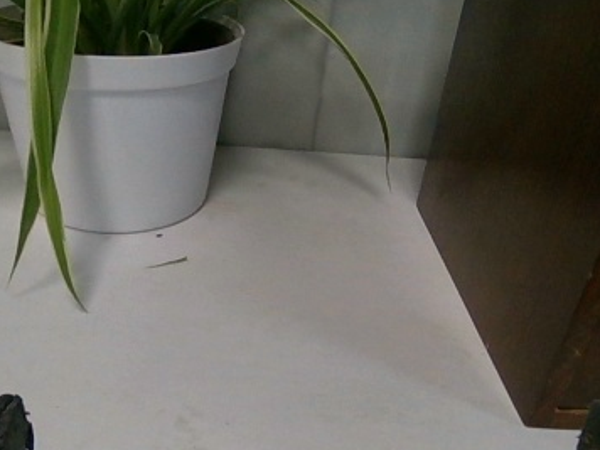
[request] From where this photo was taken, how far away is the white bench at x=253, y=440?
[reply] 31.7 cm.
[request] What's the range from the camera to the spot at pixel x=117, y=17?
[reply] 43.9 cm.
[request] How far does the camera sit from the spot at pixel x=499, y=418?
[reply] 35.4 cm.
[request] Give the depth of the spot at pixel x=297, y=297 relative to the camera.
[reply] 43.8 cm.
